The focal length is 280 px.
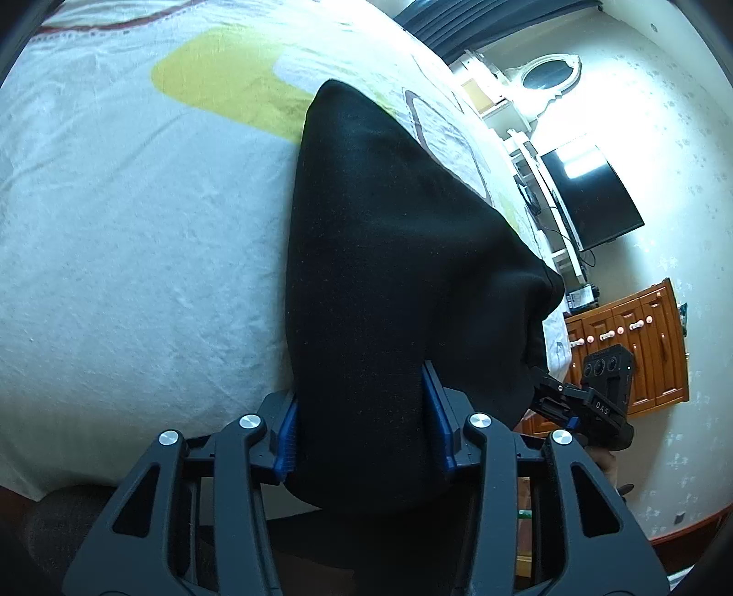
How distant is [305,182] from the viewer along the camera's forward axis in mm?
137

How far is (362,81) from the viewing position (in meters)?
0.289

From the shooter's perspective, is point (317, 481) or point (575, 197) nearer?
point (317, 481)

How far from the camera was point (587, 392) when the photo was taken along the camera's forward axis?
170 mm

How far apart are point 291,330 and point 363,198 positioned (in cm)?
7.1

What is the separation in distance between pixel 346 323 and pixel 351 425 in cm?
3.8

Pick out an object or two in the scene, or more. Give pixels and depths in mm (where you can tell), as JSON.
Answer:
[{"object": "TV", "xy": [592, 197], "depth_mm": 1330}, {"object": "black pants", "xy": [388, 257], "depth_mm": 119}, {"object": "bed sheet", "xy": [114, 229]}]

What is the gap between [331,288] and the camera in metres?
0.110

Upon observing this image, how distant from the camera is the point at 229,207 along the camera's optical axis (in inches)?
4.91

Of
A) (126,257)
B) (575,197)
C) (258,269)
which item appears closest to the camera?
(126,257)

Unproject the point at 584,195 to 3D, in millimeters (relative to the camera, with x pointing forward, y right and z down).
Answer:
(1379, 1460, -657)

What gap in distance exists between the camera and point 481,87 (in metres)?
1.876

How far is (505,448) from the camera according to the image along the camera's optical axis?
2.42 inches

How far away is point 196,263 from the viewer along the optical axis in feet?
0.349

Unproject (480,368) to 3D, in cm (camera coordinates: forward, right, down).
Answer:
(14.6, 6.5, 4.2)

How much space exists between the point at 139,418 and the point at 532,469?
0.441ft

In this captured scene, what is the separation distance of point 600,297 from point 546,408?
71.11 inches

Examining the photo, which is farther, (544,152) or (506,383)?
(544,152)
